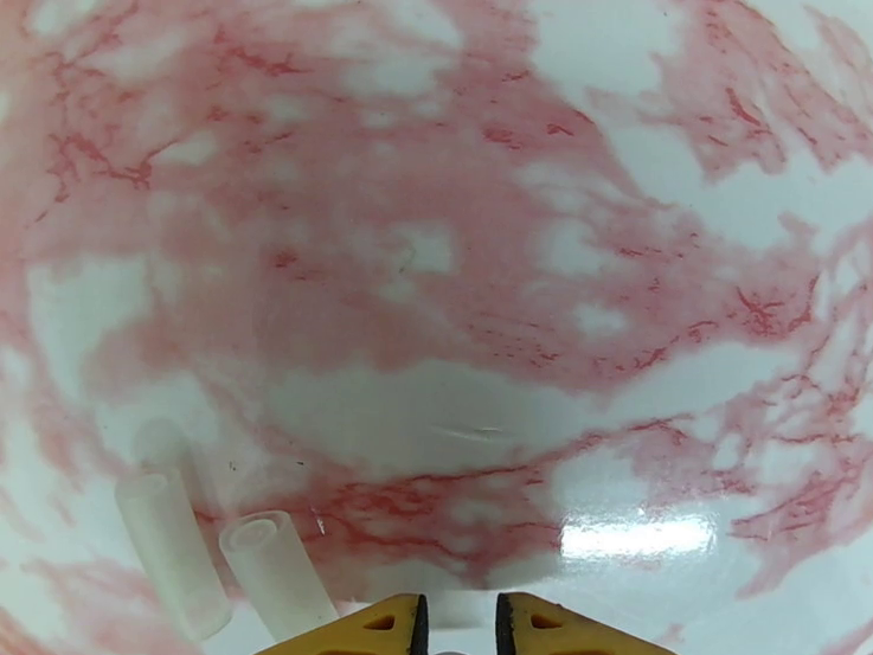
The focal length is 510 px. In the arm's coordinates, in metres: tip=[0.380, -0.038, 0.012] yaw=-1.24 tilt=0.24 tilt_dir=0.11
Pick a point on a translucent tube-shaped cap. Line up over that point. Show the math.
Translucent tube-shaped cap: at (261, 546)
Spot straight below the gripper: (472, 591)
Offset right in the image ≈ -0.042 m
Offset up in the image ≈ 0.014 m
Image right, in the arm's axes = (cos(yaw), sin(yaw)) = (cos(-1.24), sin(-1.24)) = (0.325, -0.946)
Image up, in the arm's axes = (-sin(yaw), cos(yaw)) = (0.946, 0.325)
Move = offset right × image right + offset up × image up = -0.042 × (0.325, -0.946) + 0.014 × (0.946, 0.325) = (0.000, 0.044) m
Target = tip + move = (0.380, -0.038) + (0.000, 0.044) = (0.380, 0.006) m
Length of the move = √(0.000² + 0.044²) = 0.044 m
Lined up already (within 0.02 m)? 0.044 ≥ 0.02, so no
